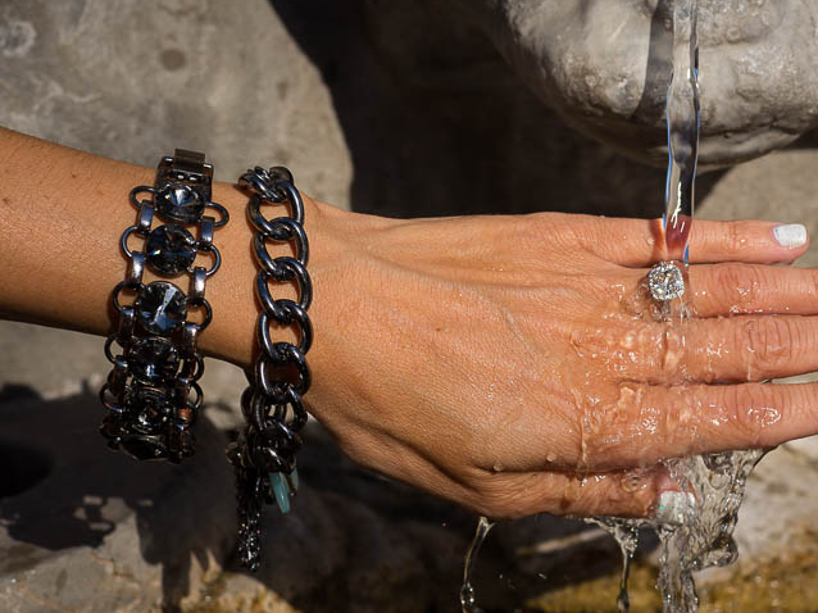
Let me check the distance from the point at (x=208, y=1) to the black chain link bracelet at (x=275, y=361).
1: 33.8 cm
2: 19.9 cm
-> 2: 19.9 cm
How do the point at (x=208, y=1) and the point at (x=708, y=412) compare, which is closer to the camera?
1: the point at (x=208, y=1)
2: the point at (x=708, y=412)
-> 2: the point at (x=708, y=412)
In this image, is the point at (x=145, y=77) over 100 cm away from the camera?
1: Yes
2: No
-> 2: No
